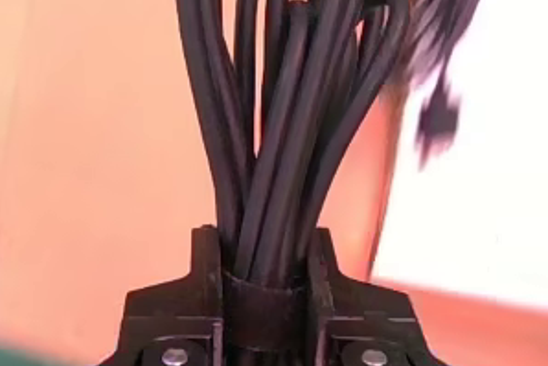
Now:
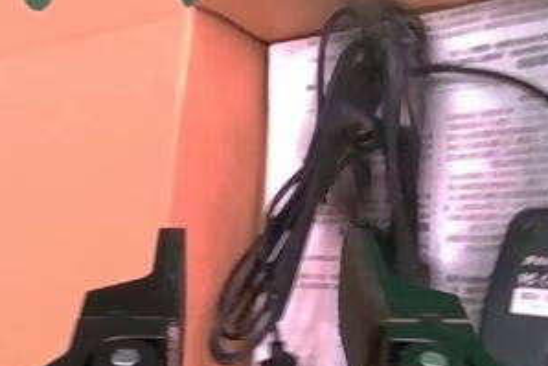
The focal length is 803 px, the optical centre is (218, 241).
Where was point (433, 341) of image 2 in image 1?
on the gripper
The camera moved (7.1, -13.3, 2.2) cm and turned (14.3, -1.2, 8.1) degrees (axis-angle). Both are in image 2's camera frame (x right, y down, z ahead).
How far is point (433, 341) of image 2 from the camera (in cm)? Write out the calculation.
Same point in image 1: it moves with the camera, so can't triangulate
Estimated depth: about 12.7 cm
